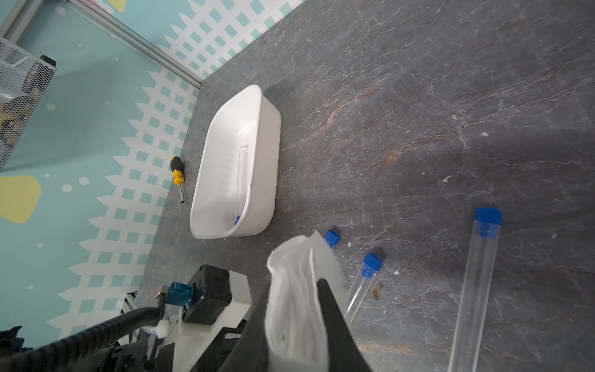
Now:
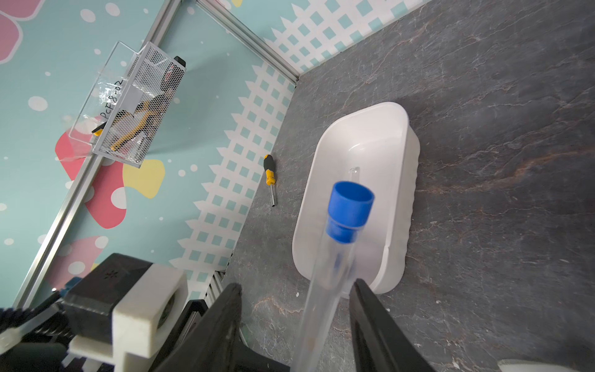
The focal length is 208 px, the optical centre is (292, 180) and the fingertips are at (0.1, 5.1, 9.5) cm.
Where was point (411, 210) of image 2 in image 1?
[276, 164]
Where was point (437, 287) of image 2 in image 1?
[293, 210]
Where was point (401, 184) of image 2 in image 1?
[260, 141]
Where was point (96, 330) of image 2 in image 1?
out of view
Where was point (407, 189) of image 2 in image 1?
[269, 147]
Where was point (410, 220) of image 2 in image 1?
[277, 172]
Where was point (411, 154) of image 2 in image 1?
[270, 121]
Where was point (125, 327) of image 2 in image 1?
out of view
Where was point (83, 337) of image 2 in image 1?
out of view
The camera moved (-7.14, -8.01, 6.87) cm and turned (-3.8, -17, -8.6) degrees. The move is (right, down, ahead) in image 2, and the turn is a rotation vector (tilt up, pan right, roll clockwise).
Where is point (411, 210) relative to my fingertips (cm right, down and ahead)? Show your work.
Match in image 1: (276, 164)
Lens distortion: small
Without the rotation = (276, 164) rotated by (3.8, 17, 8.6) degrees = (342, 152)
Shift in x = 342 − 411 = -69 px
Pixels from centre = 342 − 292 = 50 px
Depth = (focal length × move right − pixels from centre × move ahead) ÷ shift = (208 × (-7.14) − 50 × 6.87) ÷ (-69) = (-1485.12 − 343.5) ÷ (-69) = -1828.62 ÷ (-69) = 26.5 cm
Right of the camera ≈ 15.1 cm
Down from the camera ≈ 3.6 cm
Offset = (right, down, depth) − fingertips = (15.1, 3.6, 26.5) − (0.1, 5.1, 9.5) = (15.0, -1.5, 17.0) cm
Between the fingers? no
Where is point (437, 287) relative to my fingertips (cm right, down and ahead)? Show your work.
Match in image 1: (293, 210)
Lens distortion: small
Without the rotation = (293, 210) rotated by (3.8, 17, 8.6) degrees = (352, 202)
Shift in x = 352 − 437 = -85 px
Pixels from centre = 352 − 292 = 60 px
Depth = (focal length × move right − pixels from centre × move ahead) ÷ shift = (208 × (-7.14) − 60 × 6.87) ÷ (-85) = (-1485.12 − 412.2) ÷ (-85) = -1897.32 ÷ (-85) = 22.3 cm
Right of the camera ≈ 15.5 cm
Down from the camera ≈ 10.8 cm
Offset = (right, down, depth) − fingertips = (15.5, 10.8, 22.3) − (0.1, 5.1, 9.5) = (15.4, 5.7, 12.8) cm
Between the fingers? no
